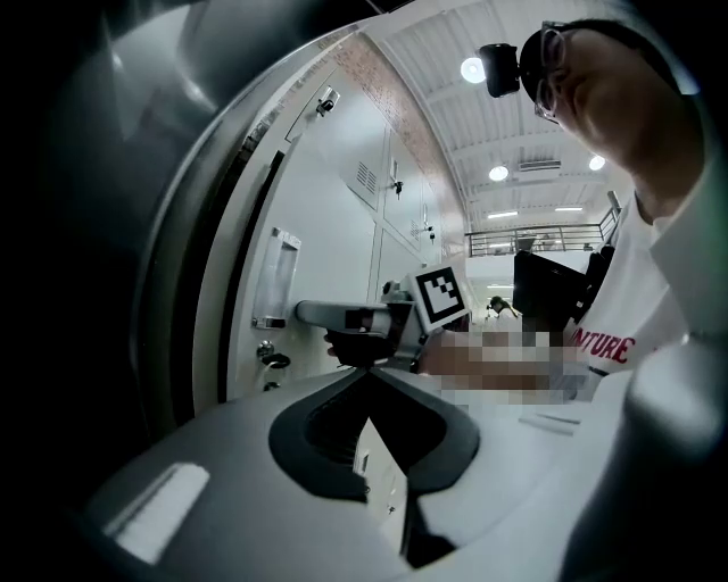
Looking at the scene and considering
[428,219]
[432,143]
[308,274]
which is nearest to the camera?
[308,274]

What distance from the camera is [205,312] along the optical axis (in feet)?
0.491

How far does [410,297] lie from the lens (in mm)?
181

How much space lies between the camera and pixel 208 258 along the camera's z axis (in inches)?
5.94

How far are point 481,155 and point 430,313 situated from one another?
6.307 meters

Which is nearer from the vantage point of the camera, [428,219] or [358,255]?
[358,255]

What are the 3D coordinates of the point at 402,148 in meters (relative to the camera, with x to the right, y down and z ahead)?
(0.147, -0.561, 0.562)

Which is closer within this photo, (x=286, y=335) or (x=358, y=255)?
(x=286, y=335)

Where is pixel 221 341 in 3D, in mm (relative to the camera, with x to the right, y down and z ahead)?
(-172, 63, 165)

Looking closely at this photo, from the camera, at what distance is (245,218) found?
0.597 ft

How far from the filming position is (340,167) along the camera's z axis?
1.028 feet

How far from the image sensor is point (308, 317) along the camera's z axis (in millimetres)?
191

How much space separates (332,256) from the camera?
279 mm

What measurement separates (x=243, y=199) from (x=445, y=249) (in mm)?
3156

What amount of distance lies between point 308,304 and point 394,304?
0.317ft

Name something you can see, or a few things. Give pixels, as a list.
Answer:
- handle (280, 280)

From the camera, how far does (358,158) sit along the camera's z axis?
36.0 centimetres

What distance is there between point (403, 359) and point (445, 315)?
64 mm
